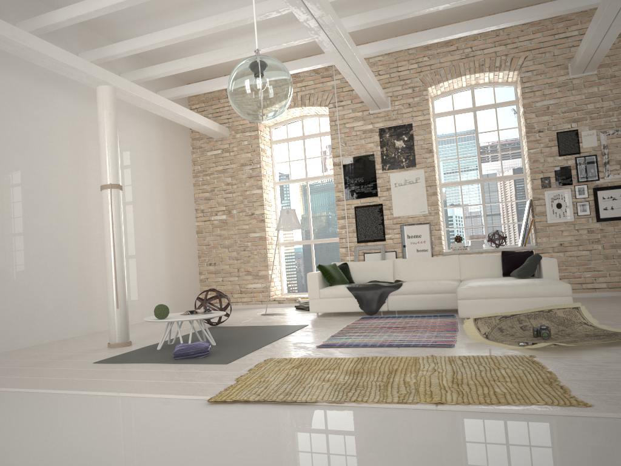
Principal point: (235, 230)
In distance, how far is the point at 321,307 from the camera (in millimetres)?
7991

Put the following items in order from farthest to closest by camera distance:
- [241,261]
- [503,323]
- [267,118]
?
[241,261]
[503,323]
[267,118]

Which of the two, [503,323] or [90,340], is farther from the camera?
[90,340]

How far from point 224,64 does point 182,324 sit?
5.22 metres

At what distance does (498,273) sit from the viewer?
25.2 feet

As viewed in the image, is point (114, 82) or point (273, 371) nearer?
point (273, 371)

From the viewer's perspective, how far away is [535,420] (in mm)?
2704

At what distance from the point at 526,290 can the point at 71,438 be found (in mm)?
5097

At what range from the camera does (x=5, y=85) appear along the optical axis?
6.97 m

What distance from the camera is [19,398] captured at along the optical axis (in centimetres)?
402

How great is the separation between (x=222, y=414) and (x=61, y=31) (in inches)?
267

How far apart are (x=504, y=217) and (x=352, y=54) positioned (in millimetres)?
4548

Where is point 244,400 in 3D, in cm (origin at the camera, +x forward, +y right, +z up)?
(340, 5, -107)

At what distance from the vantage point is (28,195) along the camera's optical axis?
7.15 metres

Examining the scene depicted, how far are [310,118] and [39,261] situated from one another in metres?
6.28

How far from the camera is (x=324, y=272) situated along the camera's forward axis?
819 centimetres

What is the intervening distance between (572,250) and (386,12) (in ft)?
15.6

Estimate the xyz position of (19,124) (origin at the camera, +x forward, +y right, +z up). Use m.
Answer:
(7.13, -2.85, 1.40)

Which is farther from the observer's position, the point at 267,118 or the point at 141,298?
the point at 141,298

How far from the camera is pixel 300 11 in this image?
5.75 m

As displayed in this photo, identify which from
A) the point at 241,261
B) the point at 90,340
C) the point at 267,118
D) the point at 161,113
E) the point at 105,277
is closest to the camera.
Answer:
the point at 267,118

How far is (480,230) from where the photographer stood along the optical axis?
9699 millimetres

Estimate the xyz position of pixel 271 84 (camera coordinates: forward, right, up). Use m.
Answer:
(3.87, 0.25, 1.04)
